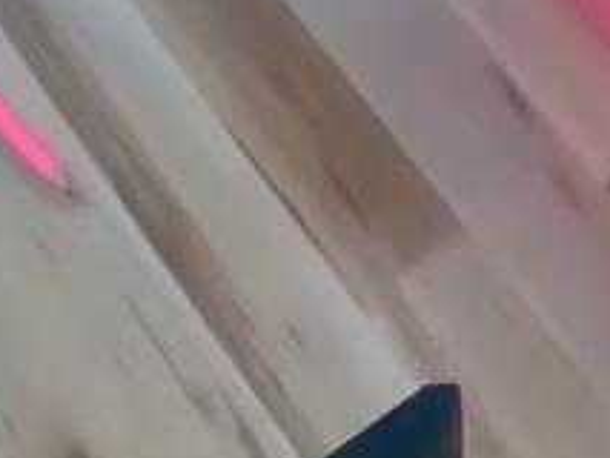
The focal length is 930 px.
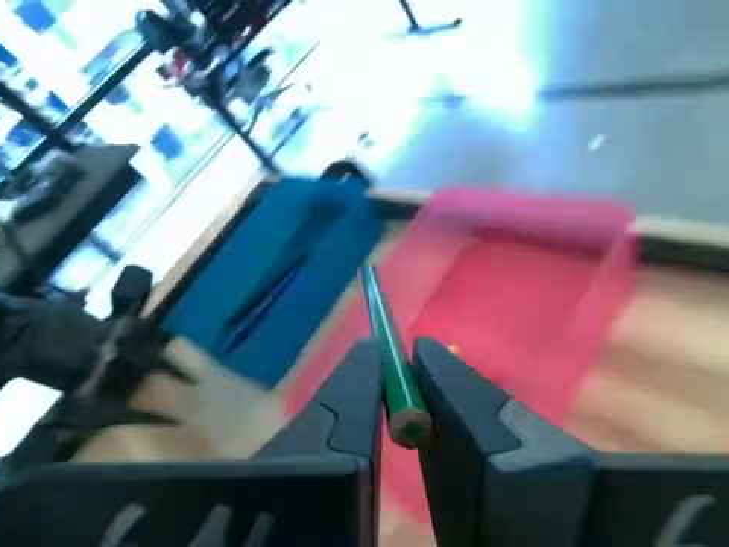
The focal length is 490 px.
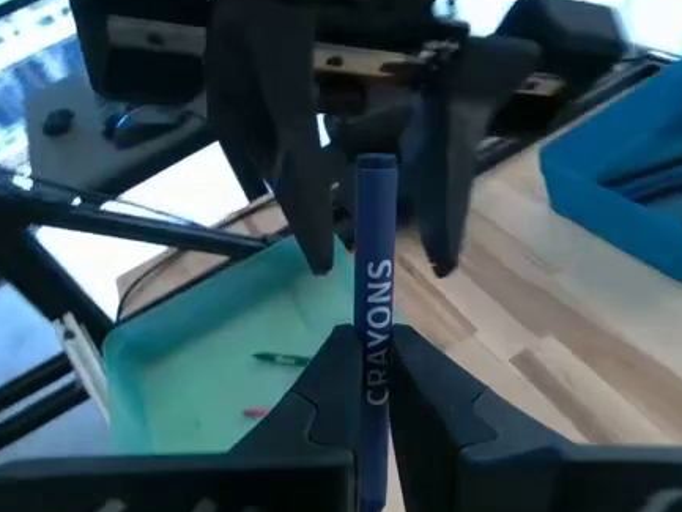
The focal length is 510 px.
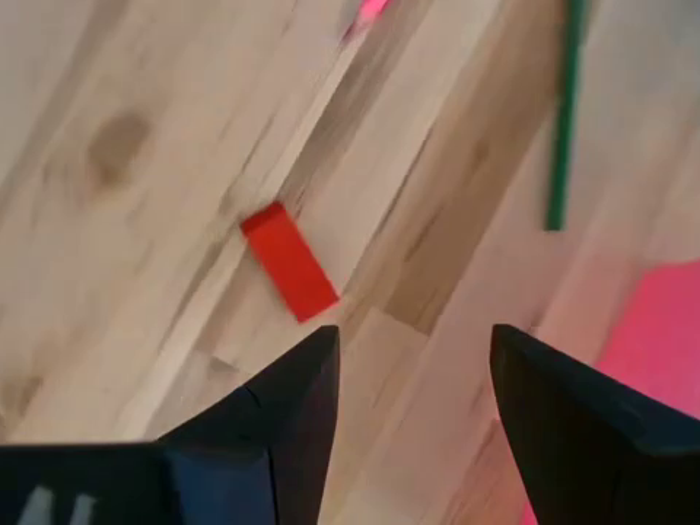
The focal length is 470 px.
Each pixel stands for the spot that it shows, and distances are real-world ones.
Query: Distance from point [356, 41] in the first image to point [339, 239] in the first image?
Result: 7.1 cm
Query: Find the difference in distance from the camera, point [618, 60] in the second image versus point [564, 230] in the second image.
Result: 165.1 cm
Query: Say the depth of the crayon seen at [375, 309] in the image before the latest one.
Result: 9.9 cm
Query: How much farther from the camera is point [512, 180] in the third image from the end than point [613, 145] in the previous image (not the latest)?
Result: 135.6 cm
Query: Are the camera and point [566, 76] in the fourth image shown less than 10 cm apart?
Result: No
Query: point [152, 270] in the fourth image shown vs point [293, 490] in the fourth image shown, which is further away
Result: Point [152, 270] in the fourth image shown
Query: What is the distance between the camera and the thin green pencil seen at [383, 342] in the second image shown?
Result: 10.4 cm
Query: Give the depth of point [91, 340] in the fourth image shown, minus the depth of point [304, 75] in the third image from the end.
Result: -347.5 cm
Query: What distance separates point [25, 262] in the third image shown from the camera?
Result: 43.1 cm
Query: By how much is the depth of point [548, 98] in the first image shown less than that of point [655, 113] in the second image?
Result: 145.3 cm
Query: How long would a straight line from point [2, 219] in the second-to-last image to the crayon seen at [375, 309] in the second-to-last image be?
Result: 41.6 cm
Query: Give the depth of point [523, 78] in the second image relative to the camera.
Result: 236.5 cm
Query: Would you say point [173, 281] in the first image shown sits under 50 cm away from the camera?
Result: Yes
